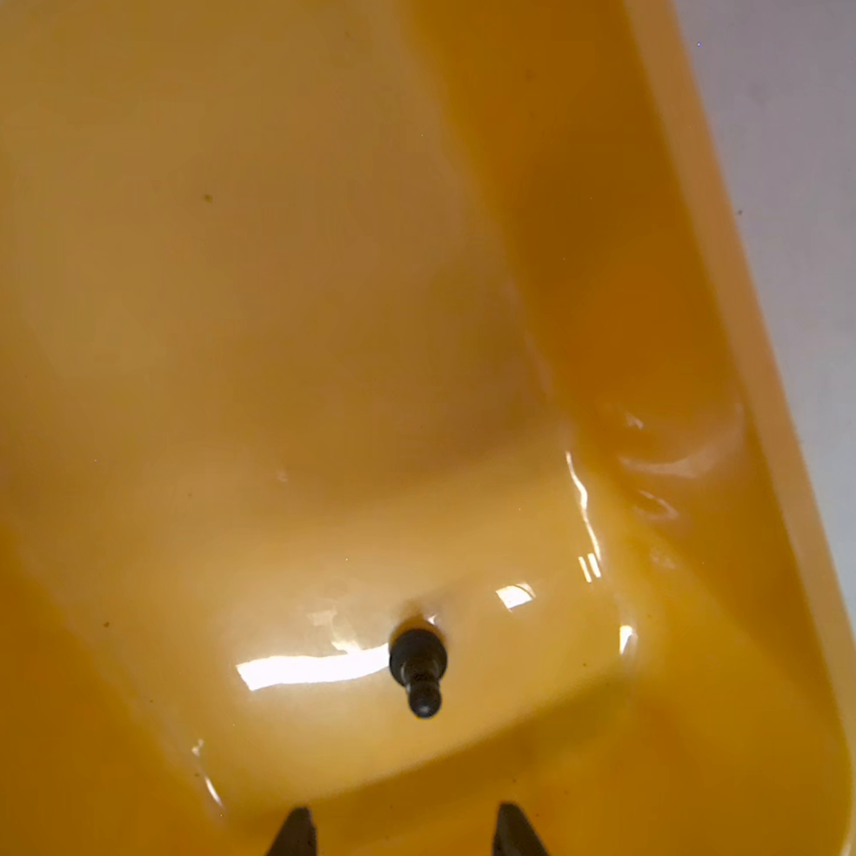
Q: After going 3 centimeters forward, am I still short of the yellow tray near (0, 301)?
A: Yes
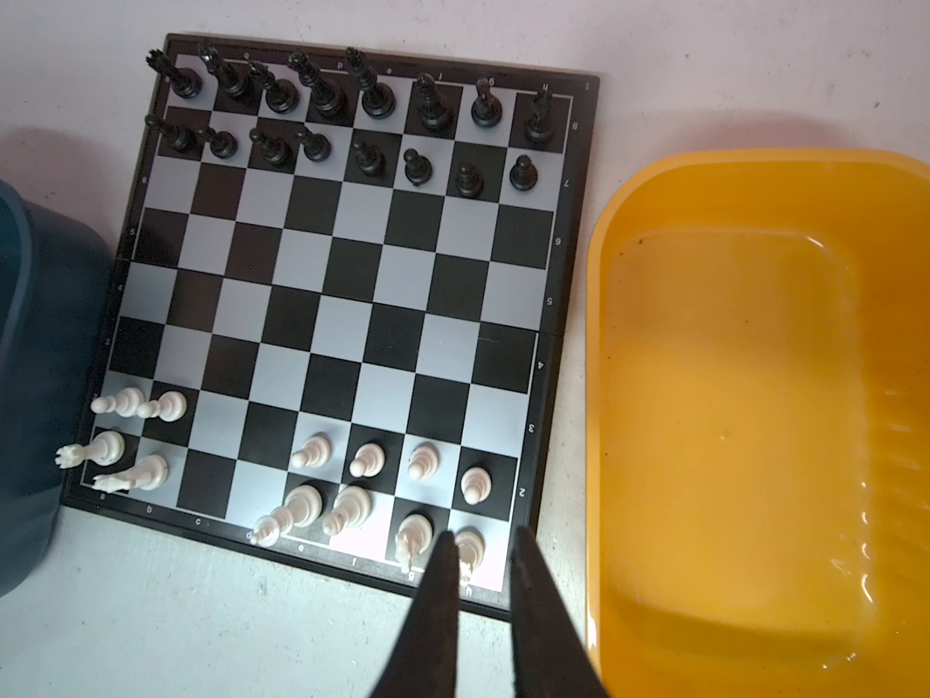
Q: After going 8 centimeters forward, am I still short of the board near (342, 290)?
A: Yes
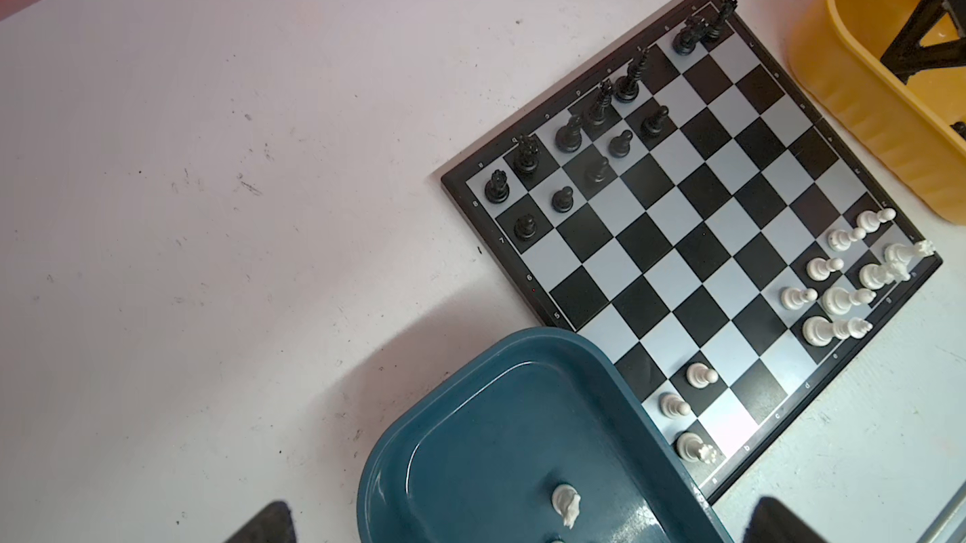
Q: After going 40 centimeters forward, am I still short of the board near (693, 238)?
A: No
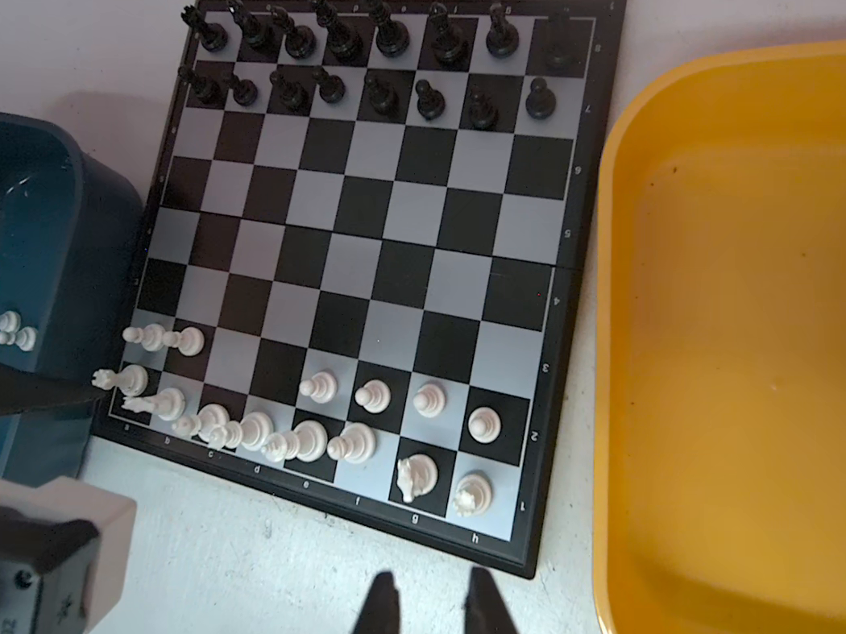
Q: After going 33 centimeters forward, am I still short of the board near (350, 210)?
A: No
